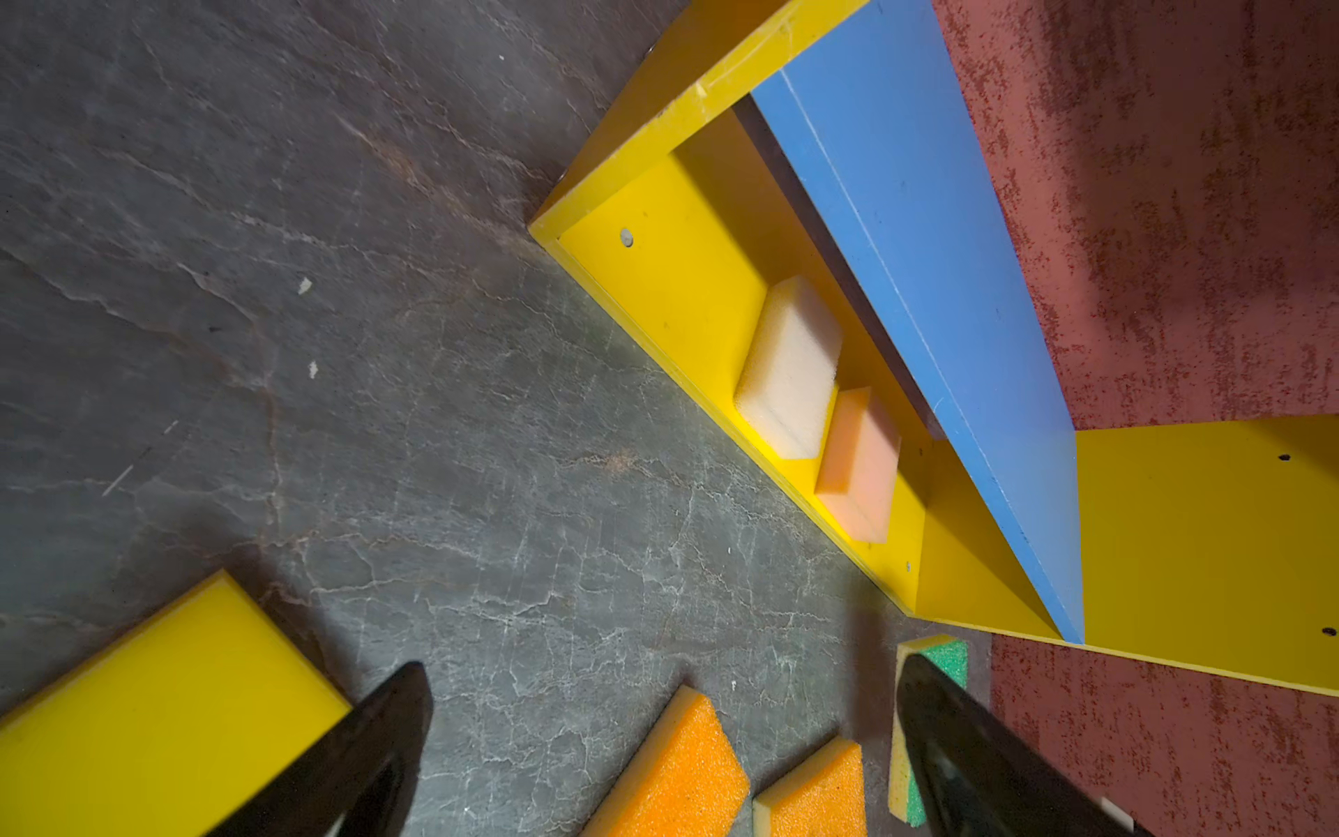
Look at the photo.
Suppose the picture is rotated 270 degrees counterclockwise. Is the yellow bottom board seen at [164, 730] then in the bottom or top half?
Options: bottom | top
top
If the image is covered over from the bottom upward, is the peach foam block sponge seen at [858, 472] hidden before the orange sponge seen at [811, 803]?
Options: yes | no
no
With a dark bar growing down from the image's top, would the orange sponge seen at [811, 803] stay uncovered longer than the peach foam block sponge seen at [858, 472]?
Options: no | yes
yes
